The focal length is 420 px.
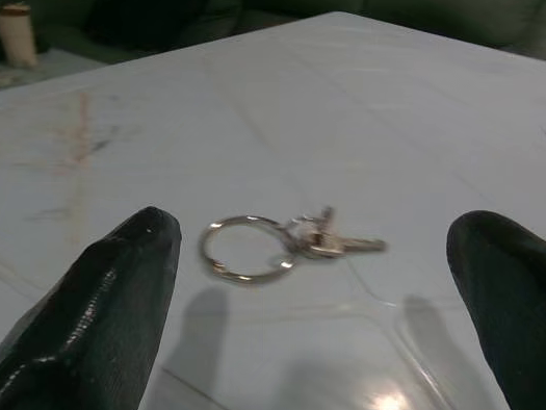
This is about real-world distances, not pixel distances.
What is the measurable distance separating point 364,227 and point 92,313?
0.171m

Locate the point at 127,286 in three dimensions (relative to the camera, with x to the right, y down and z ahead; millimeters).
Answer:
(-24, 13, 70)

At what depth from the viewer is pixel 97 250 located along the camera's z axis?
74mm

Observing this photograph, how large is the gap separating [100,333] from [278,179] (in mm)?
194

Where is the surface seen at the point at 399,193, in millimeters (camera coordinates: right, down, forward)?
(76, -7, 253)

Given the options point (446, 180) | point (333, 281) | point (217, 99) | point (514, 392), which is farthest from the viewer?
point (217, 99)

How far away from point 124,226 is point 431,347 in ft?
0.410

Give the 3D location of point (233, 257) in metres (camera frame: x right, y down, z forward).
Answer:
(-0.017, 0.023, 0.189)

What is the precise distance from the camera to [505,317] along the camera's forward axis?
0.257ft

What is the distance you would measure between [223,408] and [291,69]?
0.382 m

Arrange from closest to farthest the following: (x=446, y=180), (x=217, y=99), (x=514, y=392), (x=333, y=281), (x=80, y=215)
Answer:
(x=514, y=392) < (x=333, y=281) < (x=80, y=215) < (x=446, y=180) < (x=217, y=99)

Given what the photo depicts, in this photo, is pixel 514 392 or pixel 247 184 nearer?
pixel 514 392

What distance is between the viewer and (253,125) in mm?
315

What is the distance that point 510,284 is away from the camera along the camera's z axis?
3.03 inches

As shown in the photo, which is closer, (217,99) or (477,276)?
(477,276)

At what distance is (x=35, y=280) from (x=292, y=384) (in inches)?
4.24

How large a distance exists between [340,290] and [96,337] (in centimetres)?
13.0

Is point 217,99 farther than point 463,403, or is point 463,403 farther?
point 217,99

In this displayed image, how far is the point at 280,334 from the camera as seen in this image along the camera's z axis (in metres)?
0.157

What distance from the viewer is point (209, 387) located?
0.138 metres

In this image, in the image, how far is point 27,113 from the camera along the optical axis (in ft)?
0.938

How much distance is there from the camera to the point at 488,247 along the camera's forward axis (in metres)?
0.085

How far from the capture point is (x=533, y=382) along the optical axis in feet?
0.234
